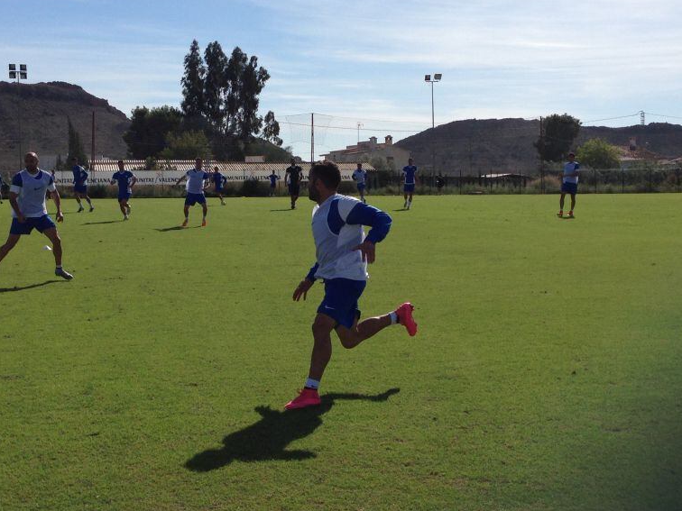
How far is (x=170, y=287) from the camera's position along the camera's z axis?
39.4ft

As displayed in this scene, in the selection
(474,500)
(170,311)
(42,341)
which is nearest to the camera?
(474,500)

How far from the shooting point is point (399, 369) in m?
7.01

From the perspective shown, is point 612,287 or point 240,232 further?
point 240,232

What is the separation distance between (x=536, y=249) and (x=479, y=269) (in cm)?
359

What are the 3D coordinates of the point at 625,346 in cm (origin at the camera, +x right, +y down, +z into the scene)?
(267, 86, 779)

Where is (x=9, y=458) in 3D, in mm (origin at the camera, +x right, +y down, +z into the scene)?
(-1964, 1202, 4924)

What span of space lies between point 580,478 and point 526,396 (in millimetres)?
1588

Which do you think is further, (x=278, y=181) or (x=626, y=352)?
(x=278, y=181)

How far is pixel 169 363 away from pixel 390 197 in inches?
1718

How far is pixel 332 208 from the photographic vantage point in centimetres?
617

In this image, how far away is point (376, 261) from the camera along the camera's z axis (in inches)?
585

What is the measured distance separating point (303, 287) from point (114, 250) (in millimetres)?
11666

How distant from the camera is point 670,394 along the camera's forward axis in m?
6.14

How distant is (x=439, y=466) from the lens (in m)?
4.74

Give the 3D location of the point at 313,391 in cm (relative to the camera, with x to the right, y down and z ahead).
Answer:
(-20, 98, 597)

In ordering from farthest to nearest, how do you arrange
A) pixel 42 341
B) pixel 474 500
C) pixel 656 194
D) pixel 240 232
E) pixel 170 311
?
pixel 656 194 → pixel 240 232 → pixel 170 311 → pixel 42 341 → pixel 474 500

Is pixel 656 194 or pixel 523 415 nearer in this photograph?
pixel 523 415

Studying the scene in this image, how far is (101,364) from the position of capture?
7.26 meters

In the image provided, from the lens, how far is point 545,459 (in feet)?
15.9

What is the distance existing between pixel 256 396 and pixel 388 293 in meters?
5.27

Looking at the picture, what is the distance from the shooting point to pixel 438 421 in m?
5.56

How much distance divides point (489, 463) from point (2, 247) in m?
10.8
